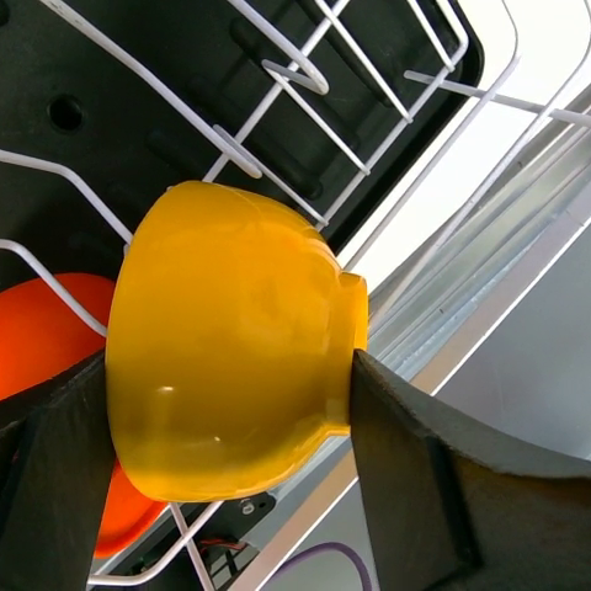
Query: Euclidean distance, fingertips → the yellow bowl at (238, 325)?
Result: 0.032 m
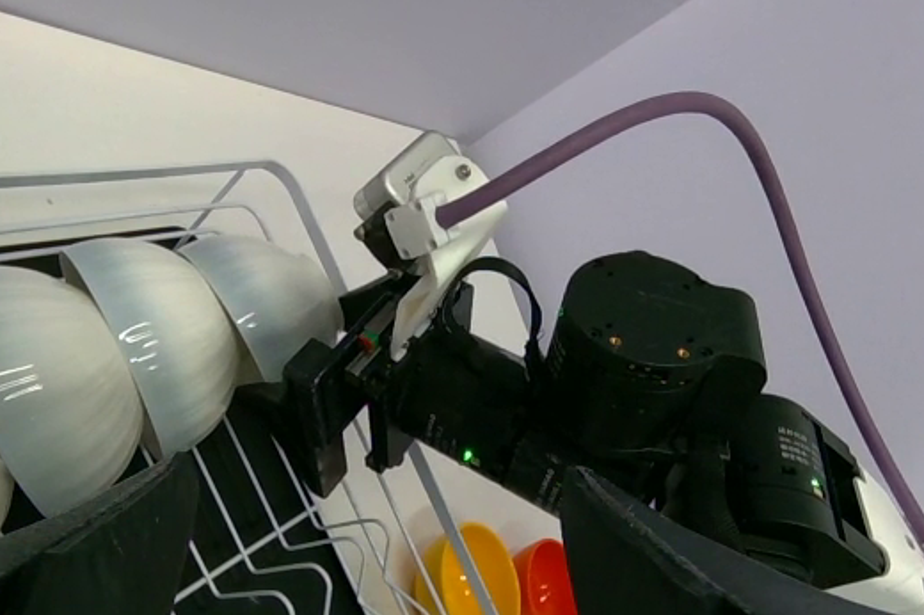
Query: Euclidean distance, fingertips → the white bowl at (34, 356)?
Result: 0.190 m
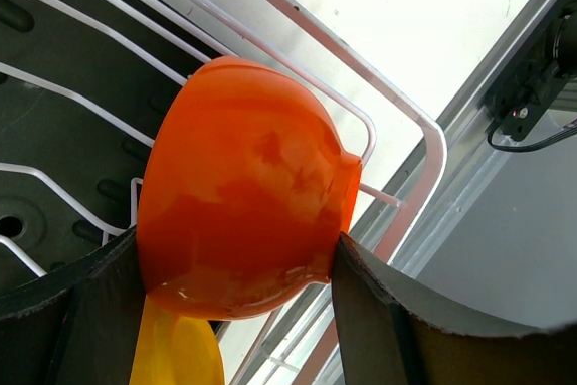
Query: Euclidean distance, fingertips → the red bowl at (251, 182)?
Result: 0.033 m
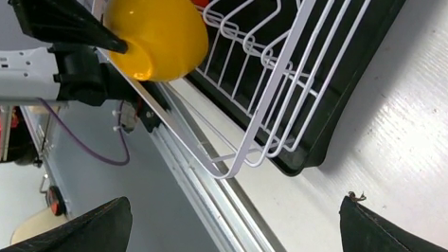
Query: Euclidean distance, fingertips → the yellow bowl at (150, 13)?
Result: 0.257 m
